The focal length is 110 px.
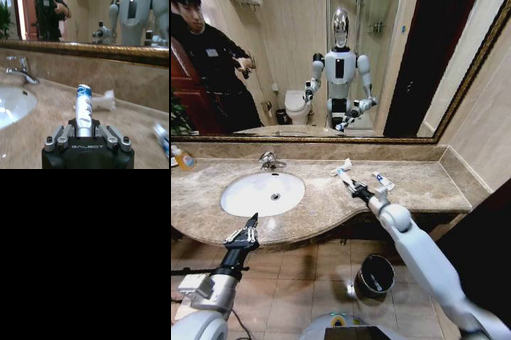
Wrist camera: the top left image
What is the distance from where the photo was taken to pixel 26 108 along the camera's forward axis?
1.567 ft

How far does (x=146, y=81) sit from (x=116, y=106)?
0.131 metres

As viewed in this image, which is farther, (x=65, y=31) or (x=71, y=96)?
(x=65, y=31)

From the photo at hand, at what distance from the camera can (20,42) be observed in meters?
0.733

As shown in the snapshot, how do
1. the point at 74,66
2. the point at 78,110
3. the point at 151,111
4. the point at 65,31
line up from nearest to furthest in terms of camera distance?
the point at 78,110 → the point at 151,111 → the point at 74,66 → the point at 65,31

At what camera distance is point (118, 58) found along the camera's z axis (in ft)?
1.545

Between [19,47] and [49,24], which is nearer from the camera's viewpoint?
[19,47]

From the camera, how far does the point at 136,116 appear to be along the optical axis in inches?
16.19

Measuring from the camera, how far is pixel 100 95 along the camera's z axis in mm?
523

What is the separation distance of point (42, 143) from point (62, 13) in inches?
58.54

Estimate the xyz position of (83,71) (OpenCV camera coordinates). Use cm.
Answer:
(-0.5, -4.9, 55.0)

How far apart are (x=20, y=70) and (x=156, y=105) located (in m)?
0.662

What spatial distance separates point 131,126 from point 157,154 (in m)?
0.089

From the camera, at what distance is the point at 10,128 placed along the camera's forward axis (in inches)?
13.79

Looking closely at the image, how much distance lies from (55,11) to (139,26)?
102.4cm

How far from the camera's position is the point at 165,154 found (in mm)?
289

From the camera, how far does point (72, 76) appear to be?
584 millimetres

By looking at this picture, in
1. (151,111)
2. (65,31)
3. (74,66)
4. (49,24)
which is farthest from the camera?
(65,31)

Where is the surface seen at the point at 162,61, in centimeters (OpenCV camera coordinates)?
(26.5, -5.8, 40.5)

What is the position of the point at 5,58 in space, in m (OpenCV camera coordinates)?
(-0.618, -0.152, 0.854)

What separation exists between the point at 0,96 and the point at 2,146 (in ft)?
1.347

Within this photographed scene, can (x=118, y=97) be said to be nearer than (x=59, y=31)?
Yes

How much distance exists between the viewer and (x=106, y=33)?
4.051ft
